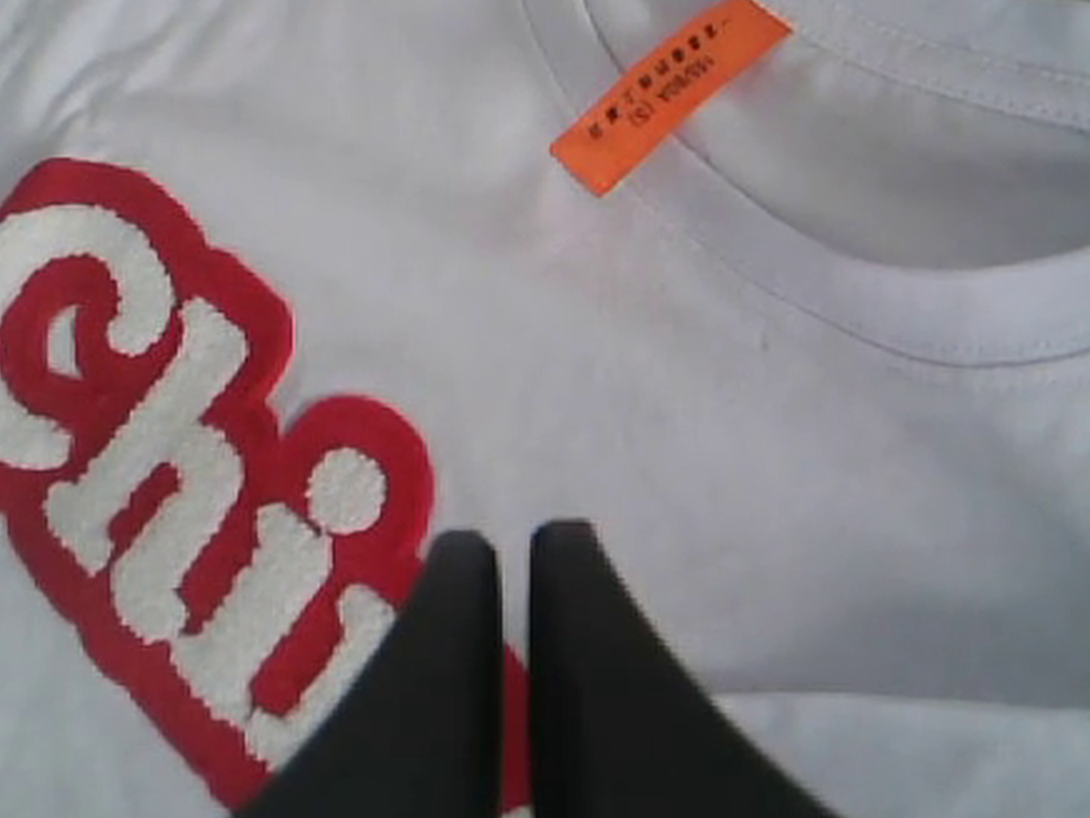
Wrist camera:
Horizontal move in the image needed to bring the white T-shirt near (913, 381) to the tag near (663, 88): left.
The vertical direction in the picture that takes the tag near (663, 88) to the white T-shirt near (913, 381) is down.
